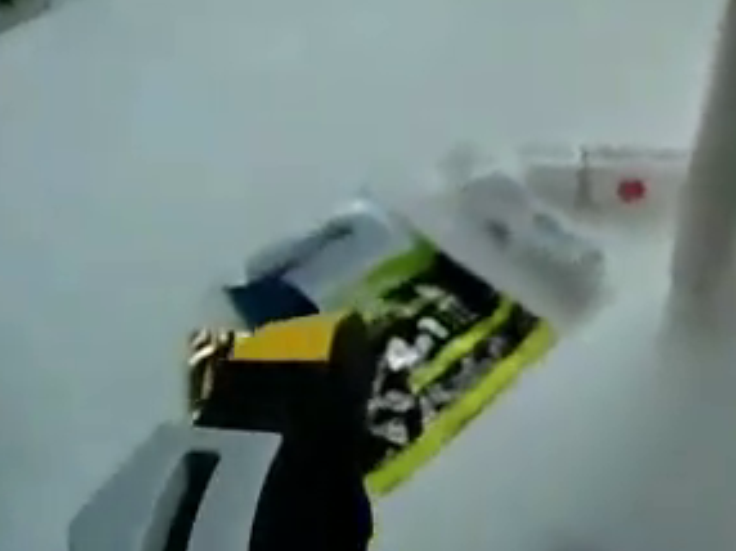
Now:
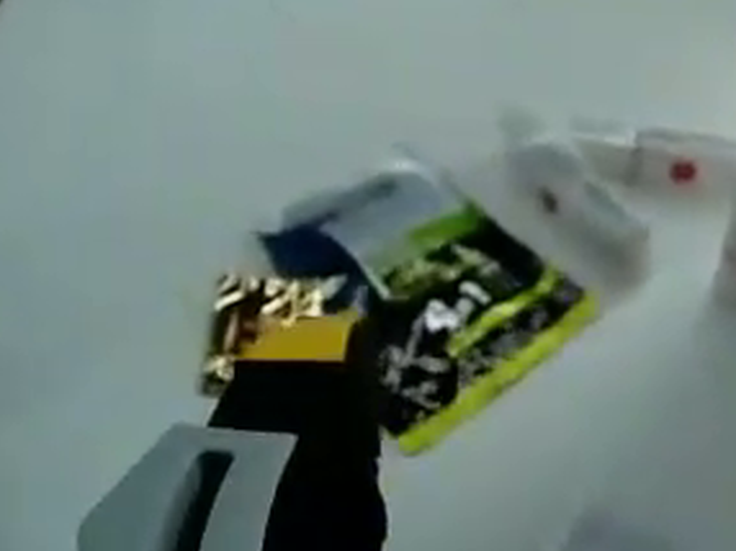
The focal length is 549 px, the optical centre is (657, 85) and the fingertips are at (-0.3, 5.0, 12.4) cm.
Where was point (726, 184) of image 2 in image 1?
[671, 198]
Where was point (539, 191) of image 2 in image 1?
[488, 223]
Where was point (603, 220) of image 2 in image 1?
[553, 246]
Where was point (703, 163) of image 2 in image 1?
[651, 178]
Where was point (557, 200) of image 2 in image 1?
[506, 231]
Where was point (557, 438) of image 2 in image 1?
[523, 466]
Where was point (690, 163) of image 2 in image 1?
[639, 179]
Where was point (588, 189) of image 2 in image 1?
[535, 217]
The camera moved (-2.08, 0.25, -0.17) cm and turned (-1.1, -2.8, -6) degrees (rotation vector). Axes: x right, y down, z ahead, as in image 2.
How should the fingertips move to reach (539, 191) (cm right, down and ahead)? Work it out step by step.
Same point in image 1: (488, 223)
Lens distortion: too large to triangulate
Estimated depth ≈ 30.4 cm
Right of the camera ≈ -6.8 cm
Down from the camera ≈ 6.1 cm
Offset = (right, down, depth) − fingertips = (-6.8, 6.1, 30.4) − (-0.3, 5.0, 12.4) = (-6.5, 1.1, 18.0) cm
Would closing now pinch that exact spot? no
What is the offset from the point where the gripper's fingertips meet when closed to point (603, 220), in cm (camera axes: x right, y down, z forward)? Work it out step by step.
Same point in image 1: (553, 246)
Lens distortion: too large to triangulate
Estimated depth ≈ 27.6 cm
Right of the camera = (x − centre x) × depth ÷ focal length = (603 − 657) × 27.6 ÷ 549 = -2.7 cm
Down from the camera = (y − centre y) × depth ÷ focal length = (220 − 85) × 27.6 ÷ 549 = 6.8 cm
Offset = (right, down, depth) − fingertips = (-2.7, 6.8, 27.6) − (-0.3, 5.0, 12.4) = (-2.4, 1.8, 15.2) cm
Would closing now pinch that exact spot? no
